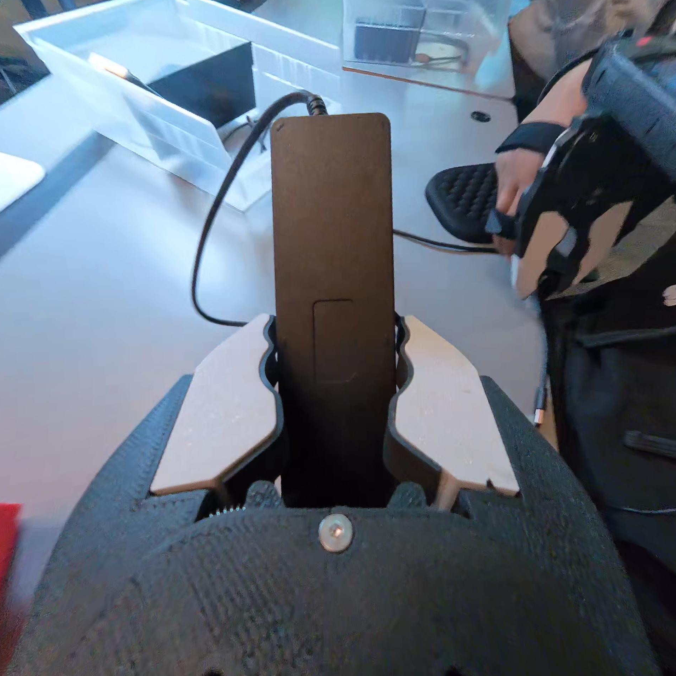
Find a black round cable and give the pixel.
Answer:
[215, 204]

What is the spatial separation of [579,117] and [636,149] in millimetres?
50

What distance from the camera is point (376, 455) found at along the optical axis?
0.365 ft

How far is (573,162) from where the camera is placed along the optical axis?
20.5cm

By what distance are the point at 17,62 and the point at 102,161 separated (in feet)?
7.841

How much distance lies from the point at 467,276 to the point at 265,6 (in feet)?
2.663

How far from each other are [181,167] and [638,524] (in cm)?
54.5

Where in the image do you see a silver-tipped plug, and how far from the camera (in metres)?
(541, 406), 0.255 metres

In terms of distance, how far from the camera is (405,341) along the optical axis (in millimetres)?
107

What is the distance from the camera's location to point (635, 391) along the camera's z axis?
0.225 meters

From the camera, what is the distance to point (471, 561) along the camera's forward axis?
0.047 metres

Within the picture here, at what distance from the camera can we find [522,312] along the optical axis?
306 millimetres

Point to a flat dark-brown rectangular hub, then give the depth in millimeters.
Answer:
(331, 219), 107 millimeters

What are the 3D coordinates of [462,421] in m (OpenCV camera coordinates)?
(0.033, 0.022, 0.076)

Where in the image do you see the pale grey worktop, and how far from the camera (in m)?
(90, 292), 0.281 m

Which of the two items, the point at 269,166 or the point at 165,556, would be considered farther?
the point at 269,166

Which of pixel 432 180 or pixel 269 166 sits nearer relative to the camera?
pixel 269 166

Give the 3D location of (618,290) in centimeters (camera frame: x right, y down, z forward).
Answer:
(26.6, -4.5, 27.0)

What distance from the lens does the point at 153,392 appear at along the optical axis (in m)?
0.241

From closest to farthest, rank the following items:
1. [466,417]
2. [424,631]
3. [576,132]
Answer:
[424,631]
[466,417]
[576,132]

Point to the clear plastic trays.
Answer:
(163,90)

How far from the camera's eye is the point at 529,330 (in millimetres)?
296
